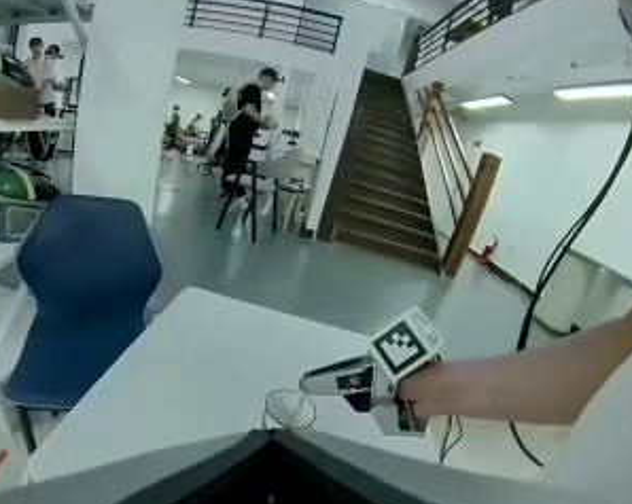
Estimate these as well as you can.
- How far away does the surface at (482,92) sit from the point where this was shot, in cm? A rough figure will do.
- Roughly 465 centimetres from the viewpoint.
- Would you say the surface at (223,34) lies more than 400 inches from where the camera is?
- No
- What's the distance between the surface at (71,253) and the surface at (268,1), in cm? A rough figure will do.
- roughly 660 centimetres
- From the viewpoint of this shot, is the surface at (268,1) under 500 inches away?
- Yes
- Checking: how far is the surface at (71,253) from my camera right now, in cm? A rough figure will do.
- 82 centimetres or so.
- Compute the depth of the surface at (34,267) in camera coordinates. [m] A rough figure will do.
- About 0.76 metres from the camera.
